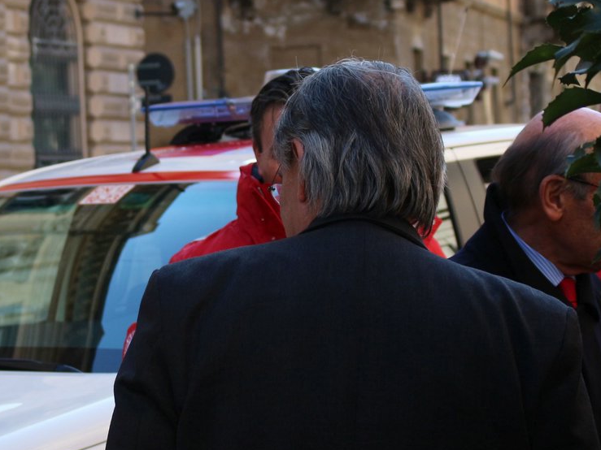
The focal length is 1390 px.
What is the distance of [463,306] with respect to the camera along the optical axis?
214 cm

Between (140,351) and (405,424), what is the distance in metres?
0.43

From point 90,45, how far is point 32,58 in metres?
1.44

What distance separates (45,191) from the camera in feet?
16.9

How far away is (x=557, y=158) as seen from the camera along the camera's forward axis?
10.8 ft

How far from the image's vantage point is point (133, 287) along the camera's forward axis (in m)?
4.55

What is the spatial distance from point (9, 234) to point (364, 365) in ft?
10.4

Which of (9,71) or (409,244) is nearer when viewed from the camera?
(409,244)

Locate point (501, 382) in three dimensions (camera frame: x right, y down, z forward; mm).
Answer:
(305, 241, 2134)

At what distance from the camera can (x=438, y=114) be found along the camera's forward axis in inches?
213

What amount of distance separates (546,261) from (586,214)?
145 millimetres

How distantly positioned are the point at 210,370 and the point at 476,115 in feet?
108

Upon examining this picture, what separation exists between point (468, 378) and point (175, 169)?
9.53 ft

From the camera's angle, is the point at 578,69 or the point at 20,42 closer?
the point at 578,69

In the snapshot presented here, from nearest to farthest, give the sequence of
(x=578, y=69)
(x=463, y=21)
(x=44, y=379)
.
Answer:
(x=578, y=69) < (x=44, y=379) < (x=463, y=21)

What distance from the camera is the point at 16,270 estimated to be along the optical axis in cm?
487

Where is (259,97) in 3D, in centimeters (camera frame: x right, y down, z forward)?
(-11, -35, 379)

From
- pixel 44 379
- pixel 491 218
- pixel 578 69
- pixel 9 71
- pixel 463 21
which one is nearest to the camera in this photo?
pixel 578 69

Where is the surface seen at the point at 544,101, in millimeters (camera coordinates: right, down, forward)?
(7374, -3754, 42832)

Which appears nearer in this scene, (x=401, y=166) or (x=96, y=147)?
(x=401, y=166)

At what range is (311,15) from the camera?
30109mm

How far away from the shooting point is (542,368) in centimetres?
217

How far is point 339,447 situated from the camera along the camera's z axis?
6.77ft
